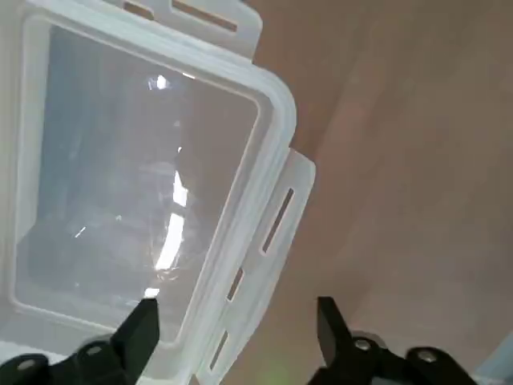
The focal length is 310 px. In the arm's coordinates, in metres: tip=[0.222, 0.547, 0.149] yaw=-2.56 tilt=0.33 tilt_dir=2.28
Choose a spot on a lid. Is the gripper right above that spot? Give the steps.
Lid: at (152, 134)
Going straight down, the gripper lands at: (241, 187)
Gap right in the image ~ -0.072 m
Gap up in the image ~ 0.051 m
Image right, in the arm's axes = (cos(yaw), sin(yaw)) = (cos(-2.56), sin(-2.56)) = (-0.836, -0.549)
Image up, in the arm's axes = (-sin(yaw), cos(yaw)) = (0.549, -0.836)
Move = gap right * image right + gap up * image up = -0.072 * (-0.836, -0.549) + 0.051 * (0.549, -0.836) = (0.088, -0.003) m
New position = tip + move = (0.222, 0.547) + (0.088, -0.003) = (0.310, 0.544) m
Length of the move = sqrt(0.088**2 + (-0.003)**2) = 0.088 m
Lined up (within 0.02 m)? 0.088 >= 0.02, so no
